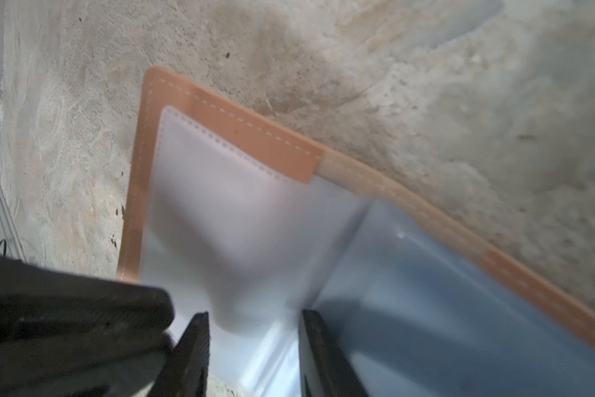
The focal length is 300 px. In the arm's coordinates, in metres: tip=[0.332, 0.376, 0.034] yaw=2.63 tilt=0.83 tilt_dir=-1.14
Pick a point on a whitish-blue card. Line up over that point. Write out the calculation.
Whitish-blue card: at (441, 311)
Where the gripper would land: (281, 310)
Error right in the picture: about 0.049 m
Error up in the picture: about 0.016 m
Picture right, in the arm's axes = (cos(yaw), sin(yaw)) = (cos(2.63), sin(2.63)) = (-0.872, 0.490)
Picture up, in the arm's axes = (-sin(yaw), cos(yaw)) = (-0.490, -0.872)
Move = error right * picture right + error up * picture up = 0.049 * (-0.872, 0.490) + 0.016 * (-0.490, -0.872) = (-0.051, 0.010) m
Target = tip + move = (0.332, 0.376) + (-0.051, 0.010) = (0.281, 0.386) m
Length of the move = sqrt((-0.051)^2 + 0.010^2) = 0.052 m
Already lined up (within 0.02 m)? 0.052 >= 0.02, so no
